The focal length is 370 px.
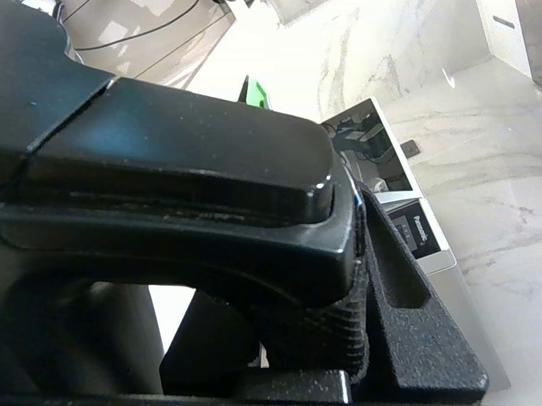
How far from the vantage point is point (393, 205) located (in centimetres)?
51.9

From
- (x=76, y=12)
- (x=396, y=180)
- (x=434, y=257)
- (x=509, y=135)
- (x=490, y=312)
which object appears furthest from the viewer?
(x=76, y=12)

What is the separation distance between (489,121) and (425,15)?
1.654 ft

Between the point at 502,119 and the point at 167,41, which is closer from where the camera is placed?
the point at 502,119

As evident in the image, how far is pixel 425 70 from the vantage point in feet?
4.817

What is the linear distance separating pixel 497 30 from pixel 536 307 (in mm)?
970

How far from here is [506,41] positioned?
1193mm

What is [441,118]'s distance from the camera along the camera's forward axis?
128.0 cm

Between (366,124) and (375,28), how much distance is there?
852mm

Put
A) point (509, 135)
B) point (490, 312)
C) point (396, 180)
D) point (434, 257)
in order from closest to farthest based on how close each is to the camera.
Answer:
point (434, 257)
point (396, 180)
point (490, 312)
point (509, 135)

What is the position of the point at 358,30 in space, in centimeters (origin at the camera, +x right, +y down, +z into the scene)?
(33.3, -65.2, 140.7)

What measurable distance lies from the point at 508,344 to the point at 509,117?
2.381 feet

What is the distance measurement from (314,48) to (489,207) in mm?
902

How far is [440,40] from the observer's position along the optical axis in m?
1.400

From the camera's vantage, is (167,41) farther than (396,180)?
Yes

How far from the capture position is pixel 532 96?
1105mm

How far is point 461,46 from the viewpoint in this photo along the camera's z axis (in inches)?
55.36

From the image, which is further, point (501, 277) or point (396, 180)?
point (501, 277)

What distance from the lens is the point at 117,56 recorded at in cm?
145.3

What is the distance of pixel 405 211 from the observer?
50.5cm

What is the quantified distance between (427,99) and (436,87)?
3.08 inches

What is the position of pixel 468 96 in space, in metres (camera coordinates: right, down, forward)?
(0.690, -0.373, 1.293)

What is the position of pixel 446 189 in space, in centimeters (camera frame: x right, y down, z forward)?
(48.1, -3.5, 101.8)
